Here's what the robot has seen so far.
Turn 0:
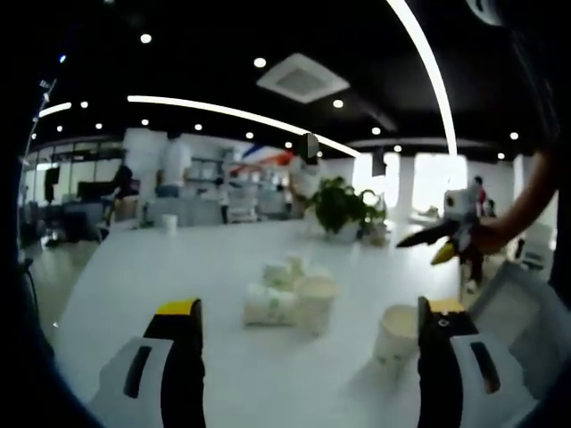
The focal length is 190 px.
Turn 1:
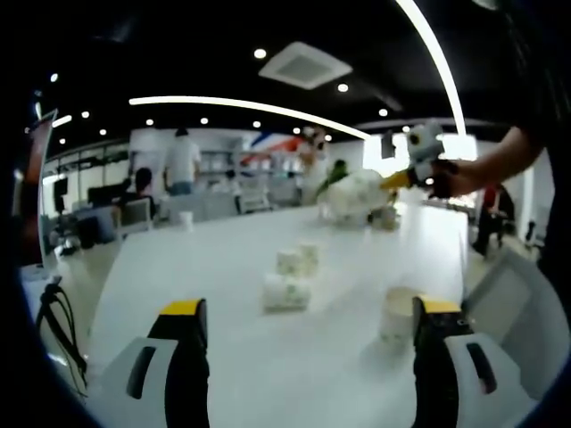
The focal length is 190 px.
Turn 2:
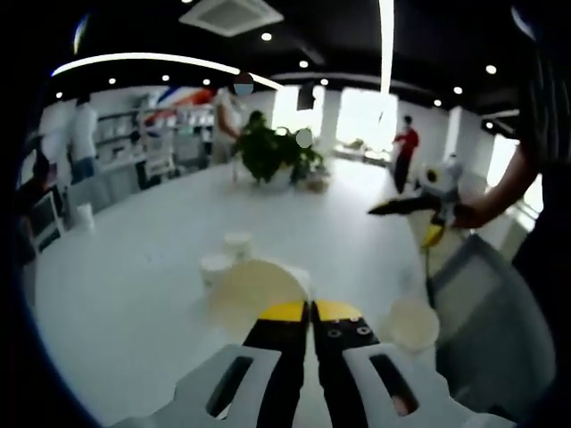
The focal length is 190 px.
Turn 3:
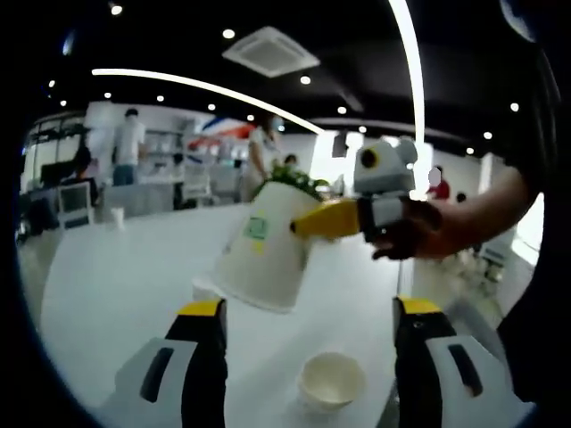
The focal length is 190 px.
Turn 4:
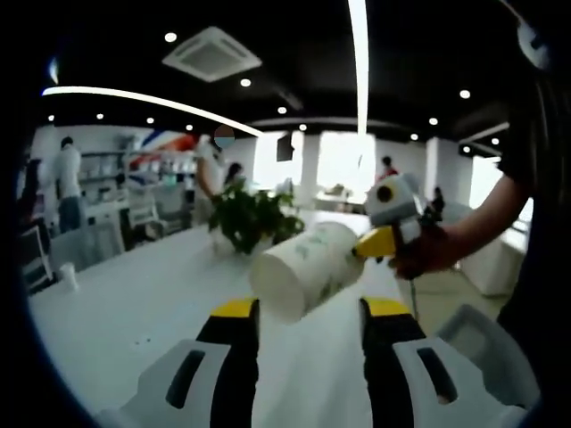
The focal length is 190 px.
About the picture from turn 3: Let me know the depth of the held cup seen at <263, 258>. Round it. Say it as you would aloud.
twelve centimetres
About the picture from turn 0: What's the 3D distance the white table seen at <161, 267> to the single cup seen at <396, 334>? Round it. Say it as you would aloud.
fifty-seven centimetres
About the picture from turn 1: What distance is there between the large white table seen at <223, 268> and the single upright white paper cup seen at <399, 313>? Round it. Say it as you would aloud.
forty-five centimetres
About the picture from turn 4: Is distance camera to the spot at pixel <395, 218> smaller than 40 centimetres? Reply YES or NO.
YES
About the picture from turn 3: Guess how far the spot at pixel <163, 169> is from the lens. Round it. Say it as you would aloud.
three hundred fifty-five centimetres
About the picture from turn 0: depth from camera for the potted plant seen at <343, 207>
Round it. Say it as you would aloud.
eighty-three centimetres
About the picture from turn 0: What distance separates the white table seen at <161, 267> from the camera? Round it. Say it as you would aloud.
forty-one centimetres
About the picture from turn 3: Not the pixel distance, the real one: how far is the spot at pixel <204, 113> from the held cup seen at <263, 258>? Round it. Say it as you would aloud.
five hundred sixty-three centimetres
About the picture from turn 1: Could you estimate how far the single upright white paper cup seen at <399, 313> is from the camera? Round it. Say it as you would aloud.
nineteen centimetres
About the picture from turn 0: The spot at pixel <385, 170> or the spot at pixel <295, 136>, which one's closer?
the spot at pixel <385, 170>
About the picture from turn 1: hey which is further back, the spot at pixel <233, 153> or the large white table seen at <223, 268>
the spot at pixel <233, 153>
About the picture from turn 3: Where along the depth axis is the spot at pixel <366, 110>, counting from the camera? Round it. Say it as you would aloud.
three hundred eighty-nine centimetres
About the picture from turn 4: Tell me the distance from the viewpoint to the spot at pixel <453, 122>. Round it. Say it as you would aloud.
two hundred eighty-eight centimetres
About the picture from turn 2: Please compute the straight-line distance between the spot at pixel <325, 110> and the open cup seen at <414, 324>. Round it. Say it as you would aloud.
six hundred centimetres
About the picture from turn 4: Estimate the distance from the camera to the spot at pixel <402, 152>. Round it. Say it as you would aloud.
four hundred fifty-three centimetres
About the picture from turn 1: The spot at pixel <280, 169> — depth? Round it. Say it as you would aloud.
five hundred seventy-three centimetres
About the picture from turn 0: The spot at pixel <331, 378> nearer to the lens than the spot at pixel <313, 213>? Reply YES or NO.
YES
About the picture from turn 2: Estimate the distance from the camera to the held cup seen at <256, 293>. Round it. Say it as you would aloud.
eleven centimetres
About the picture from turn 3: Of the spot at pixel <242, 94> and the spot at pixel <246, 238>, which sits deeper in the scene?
the spot at pixel <242, 94>
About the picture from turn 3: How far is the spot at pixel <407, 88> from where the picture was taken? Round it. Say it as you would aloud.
two hundred forty-two centimetres
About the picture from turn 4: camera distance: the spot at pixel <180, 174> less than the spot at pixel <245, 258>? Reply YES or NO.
NO
